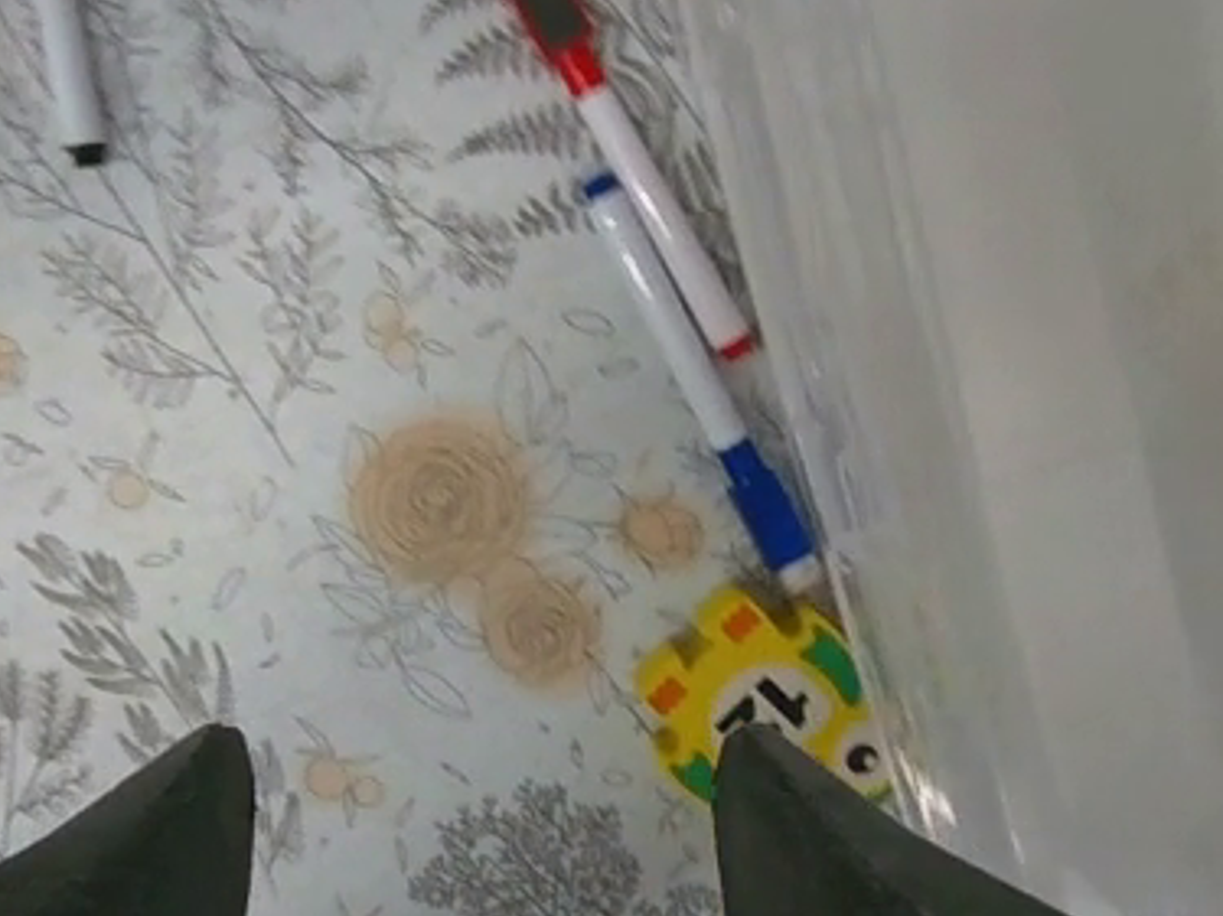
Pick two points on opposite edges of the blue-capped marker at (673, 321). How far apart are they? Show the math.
Real size ≈ 11.4 cm
Edge pixels: (600, 175), (808, 591)
Size in pixels = √((808 - 600)² + (591 - 175)²) = 465 px
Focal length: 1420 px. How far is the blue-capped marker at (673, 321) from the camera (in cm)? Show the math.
Depth = focal length × real size / size in pixels = 1420 × 11.4 / 465 = 34.8 cm
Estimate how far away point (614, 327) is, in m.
0.34
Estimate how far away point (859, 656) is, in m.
0.35
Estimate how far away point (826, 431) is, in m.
0.35
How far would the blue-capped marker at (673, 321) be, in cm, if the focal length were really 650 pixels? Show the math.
Depth = focal length × real size / size in pixels = 650 × 11.4 / 465 = 15.9 cm
